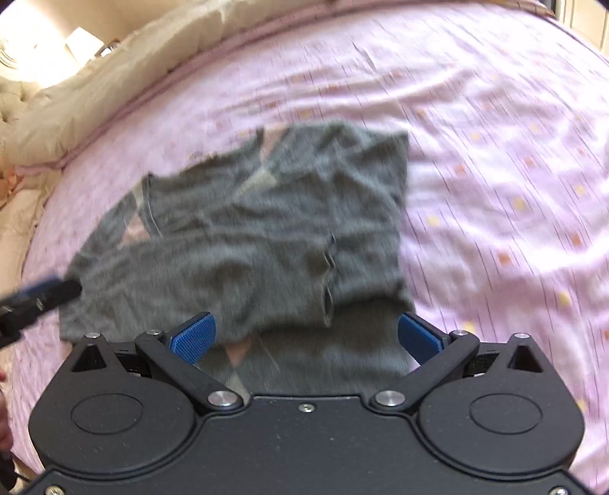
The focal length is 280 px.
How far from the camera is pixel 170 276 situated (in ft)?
0.778

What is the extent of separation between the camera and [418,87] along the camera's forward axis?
0.258 meters

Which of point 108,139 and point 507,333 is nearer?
point 507,333

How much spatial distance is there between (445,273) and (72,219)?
58.9 cm

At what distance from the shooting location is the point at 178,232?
0.265 m

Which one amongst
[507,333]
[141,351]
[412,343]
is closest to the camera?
[141,351]

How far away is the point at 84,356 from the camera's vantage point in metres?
0.067

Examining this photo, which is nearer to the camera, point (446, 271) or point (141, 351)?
point (141, 351)

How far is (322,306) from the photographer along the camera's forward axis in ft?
0.617

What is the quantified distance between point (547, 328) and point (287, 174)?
0.805ft

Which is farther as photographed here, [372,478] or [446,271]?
[446,271]

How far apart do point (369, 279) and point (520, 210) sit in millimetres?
133

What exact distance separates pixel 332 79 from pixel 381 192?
203 mm

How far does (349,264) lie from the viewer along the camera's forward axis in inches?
7.62

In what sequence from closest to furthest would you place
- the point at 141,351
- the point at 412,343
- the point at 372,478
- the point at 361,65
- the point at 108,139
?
1. the point at 372,478
2. the point at 141,351
3. the point at 412,343
4. the point at 361,65
5. the point at 108,139

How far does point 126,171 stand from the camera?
383 mm

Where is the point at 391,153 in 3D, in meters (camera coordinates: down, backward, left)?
(-0.078, -0.211, -0.066)

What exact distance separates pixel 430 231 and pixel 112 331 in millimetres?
303

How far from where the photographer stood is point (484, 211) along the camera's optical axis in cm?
18.2

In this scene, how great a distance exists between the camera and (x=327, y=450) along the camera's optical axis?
0.139ft

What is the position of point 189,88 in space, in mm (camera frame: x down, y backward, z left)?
(-313, -448, 229)

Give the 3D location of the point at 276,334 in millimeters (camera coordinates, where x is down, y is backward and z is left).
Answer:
(58, -192, 22)

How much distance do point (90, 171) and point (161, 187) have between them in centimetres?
34.1
